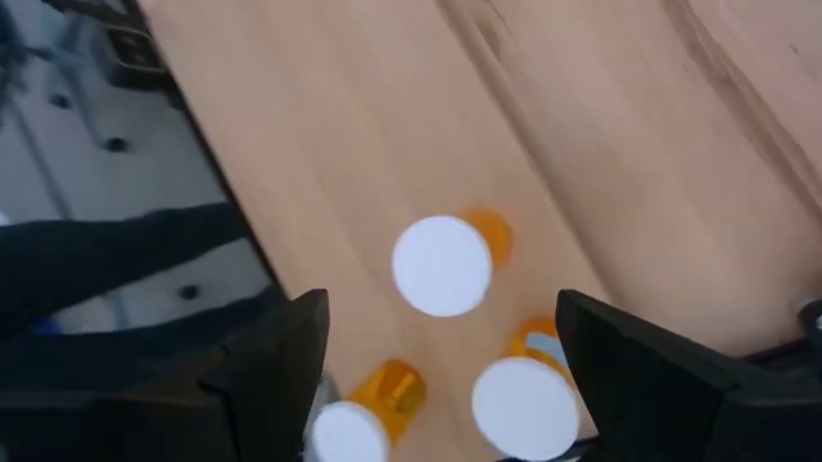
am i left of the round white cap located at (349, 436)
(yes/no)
no

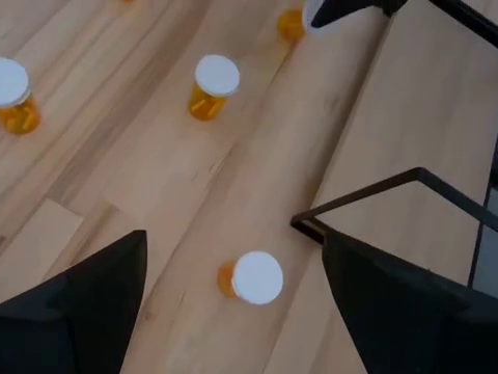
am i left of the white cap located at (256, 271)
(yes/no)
yes

